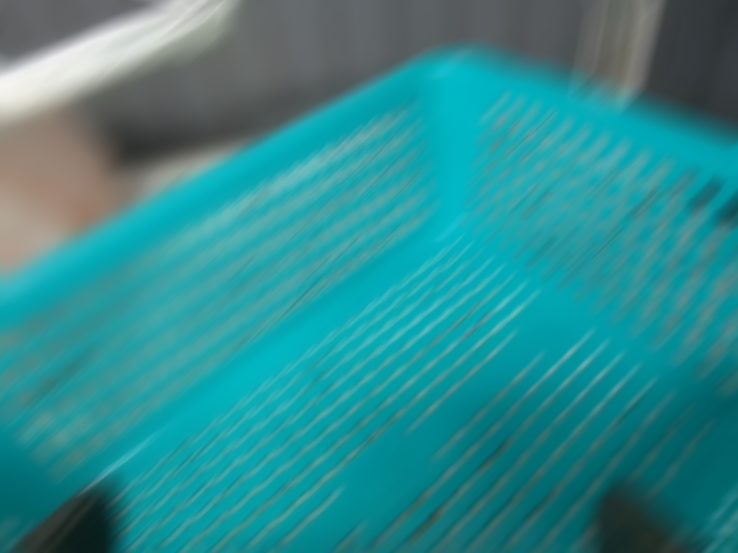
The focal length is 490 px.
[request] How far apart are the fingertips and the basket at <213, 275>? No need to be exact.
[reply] The straight-line distance between the gripper tips and the basket at <213, 275> is 18 cm.
